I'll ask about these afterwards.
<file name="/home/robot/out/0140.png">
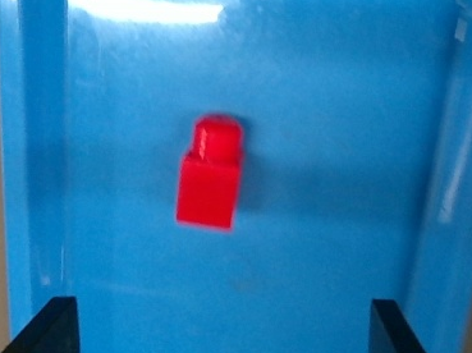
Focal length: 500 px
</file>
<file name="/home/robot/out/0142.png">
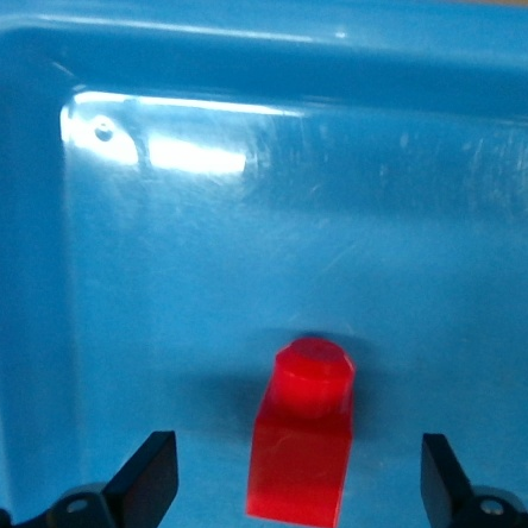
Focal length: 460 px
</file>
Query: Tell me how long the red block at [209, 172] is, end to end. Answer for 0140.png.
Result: around 0.062 metres
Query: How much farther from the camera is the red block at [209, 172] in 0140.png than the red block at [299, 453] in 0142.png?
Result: 0.115 metres
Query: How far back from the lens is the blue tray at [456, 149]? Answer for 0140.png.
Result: around 0.268 metres
